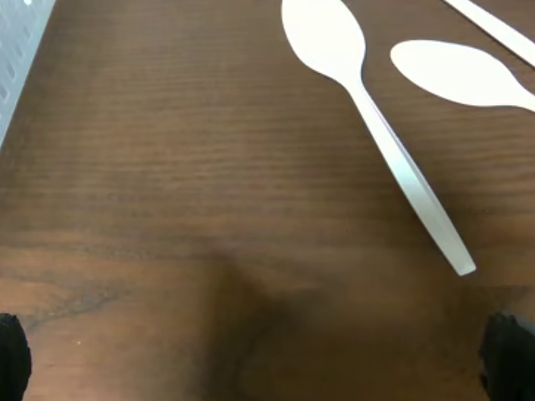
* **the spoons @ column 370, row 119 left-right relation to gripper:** right
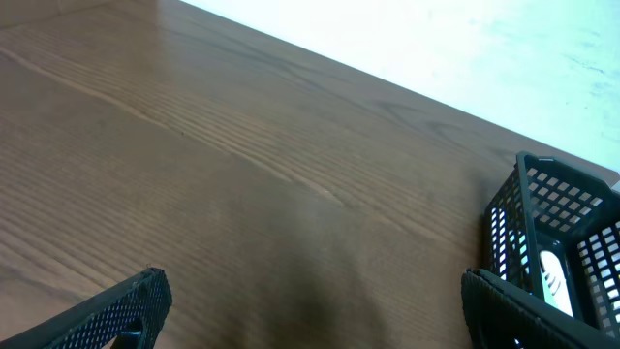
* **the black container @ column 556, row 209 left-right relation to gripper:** right
